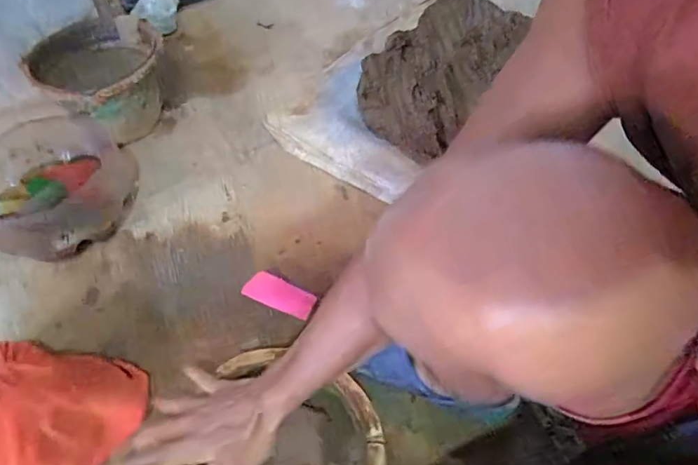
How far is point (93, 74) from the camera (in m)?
0.84
